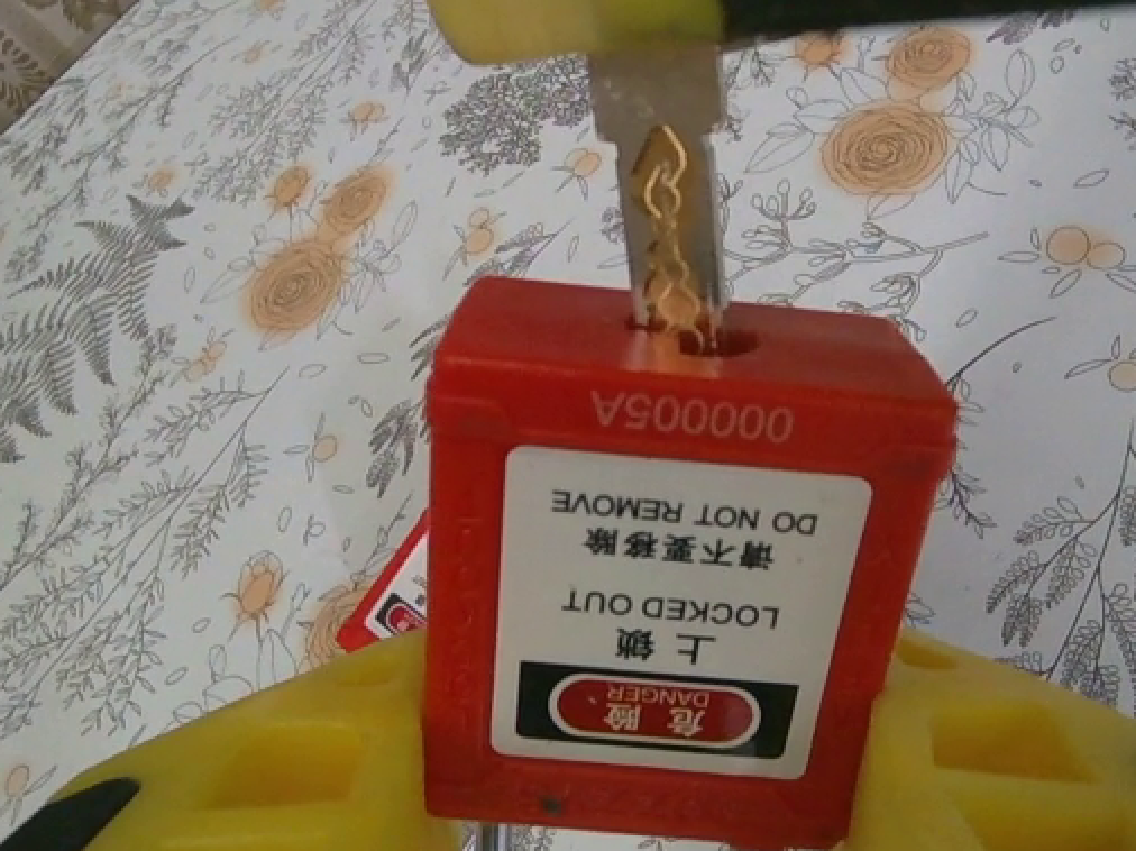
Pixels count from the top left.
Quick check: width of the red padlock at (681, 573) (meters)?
~0.037 m
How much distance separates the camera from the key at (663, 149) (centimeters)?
~6.4 cm
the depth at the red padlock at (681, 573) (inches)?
~2.6 in
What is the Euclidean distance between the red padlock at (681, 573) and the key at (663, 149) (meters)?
~0.032 m
